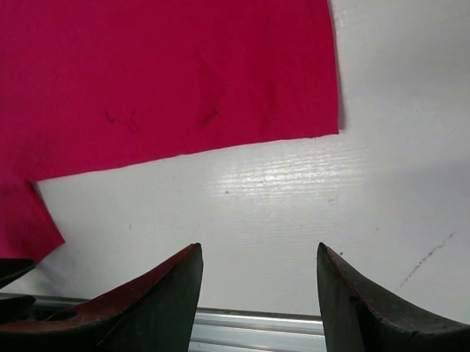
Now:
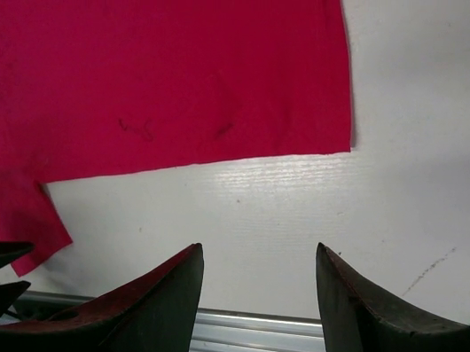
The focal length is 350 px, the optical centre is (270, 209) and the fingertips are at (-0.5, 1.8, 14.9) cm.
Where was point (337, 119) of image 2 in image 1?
[324, 100]
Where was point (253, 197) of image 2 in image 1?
[241, 187]
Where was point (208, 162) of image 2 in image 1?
[195, 152]
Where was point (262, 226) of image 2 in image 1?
[253, 218]
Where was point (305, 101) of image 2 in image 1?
[290, 83]
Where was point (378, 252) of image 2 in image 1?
[372, 240]
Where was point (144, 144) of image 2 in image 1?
[130, 136]
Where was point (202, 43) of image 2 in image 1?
[185, 29]
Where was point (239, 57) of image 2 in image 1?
[222, 41]
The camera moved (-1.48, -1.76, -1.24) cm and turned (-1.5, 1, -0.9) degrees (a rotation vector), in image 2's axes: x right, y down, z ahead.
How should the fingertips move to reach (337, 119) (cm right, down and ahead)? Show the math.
Same point in image 1: (324, 100)
Lens distortion: small
Without the rotation = (324, 100) rotated by (1.5, -1, 0.9) degrees = (320, 91)
Shift in y = 91 − 119 = -28 px
Pixels from centre = 91 − 209 = -118 px
Depth = (focal length × move down − pixels from centre × move ahead) / shift = (350 × (-1.76) − (-118) × (-1.24)) / (-28) = (-616 − 146.32) / (-28) = -762.32 / (-28) = 27.2 cm
Right of the camera = (x − centre x) × depth / focal length = (337 − 270) × 27.2 / 350 = 5.2 cm
Down from the camera = (y − centre y) × depth / focal length = (119 − 209) × 27.2 / 350 = -7.0 cm
From the fingertips = (right, down, depth) − fingertips = (5.2, -7.0, 27.2) − (-0.5, 1.8, 14.9) = (5.7, -8.8, 12.3) cm
Between the fingers? no
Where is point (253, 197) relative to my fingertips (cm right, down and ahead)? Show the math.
Same point in image 1: (241, 187)
Lens distortion: small
Without the rotation = (241, 187) rotated by (1.5, -1, 0.9) degrees = (235, 177)
Shift in y = 177 − 197 = -20 px
Pixels from centre = 177 − 209 = -32 px
Depth = (focal length × move down − pixels from centre × move ahead) / shift = (350 × (-1.76) − (-32) × (-1.24)) / (-20) = (-616 − 39.68) / (-20) = -655.68 / (-20) = 32.8 cm
Right of the camera = (x − centre x) × depth / focal length = (253 − 270) × 32.8 / 350 = -1.6 cm
Down from the camera = (y − centre y) × depth / focal length = (197 − 209) × 32.8 / 350 = -1.1 cm
From the fingertips = (right, down, depth) − fingertips = (-1.6, -1.1, 32.8) − (-0.5, 1.8, 14.9) = (-1.1, -2.9, 17.9) cm
Between the fingers? no
